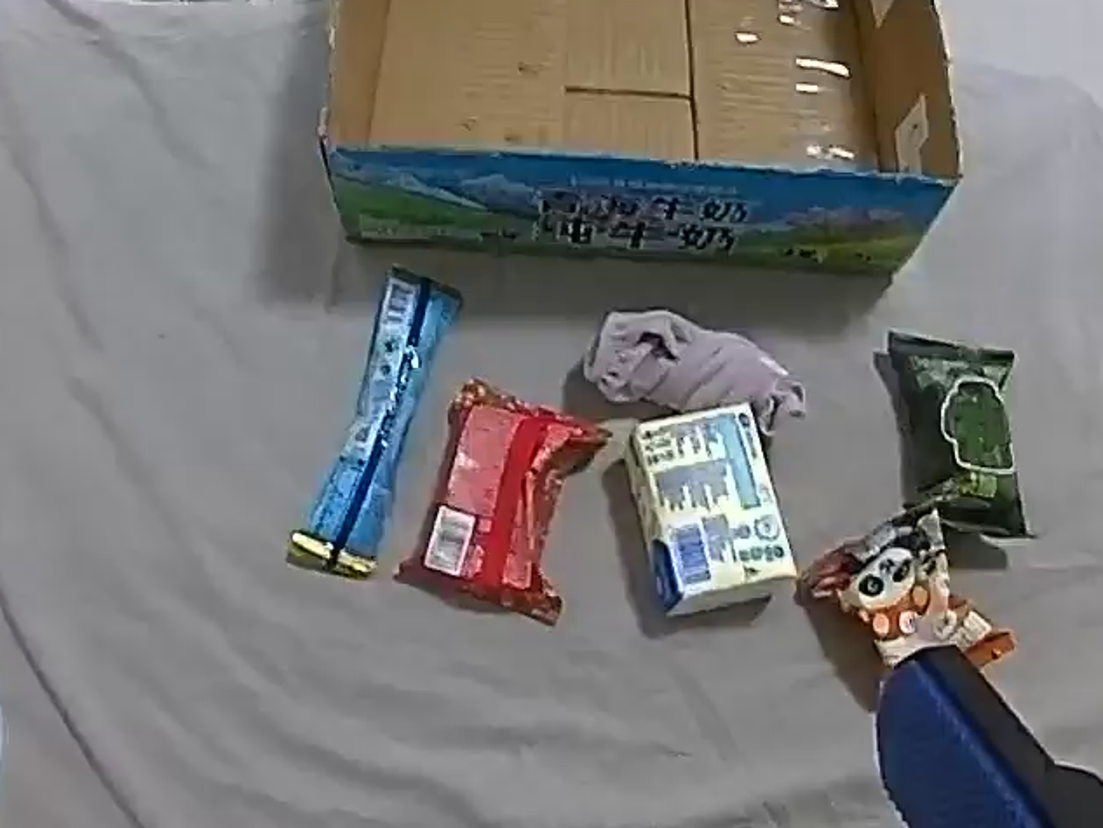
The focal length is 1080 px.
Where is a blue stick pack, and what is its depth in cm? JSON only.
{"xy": [375, 417], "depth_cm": 49.9}
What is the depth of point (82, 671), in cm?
46.1
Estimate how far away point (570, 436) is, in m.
0.473
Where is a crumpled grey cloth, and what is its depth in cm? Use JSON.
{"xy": [687, 352], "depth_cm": 48.3}
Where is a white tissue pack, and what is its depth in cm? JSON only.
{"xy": [710, 504], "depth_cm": 43.8}
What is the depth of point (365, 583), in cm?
47.3
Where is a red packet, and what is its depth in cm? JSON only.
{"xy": [492, 497], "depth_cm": 46.4}
